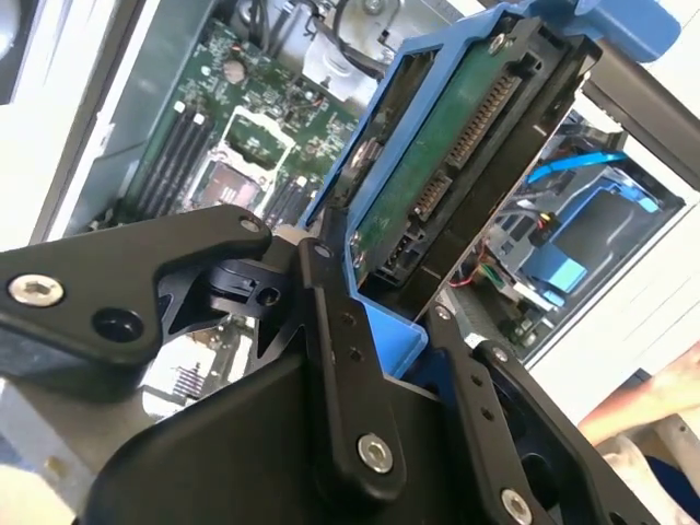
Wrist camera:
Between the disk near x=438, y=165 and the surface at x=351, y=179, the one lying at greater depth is the surface at x=351, y=179.
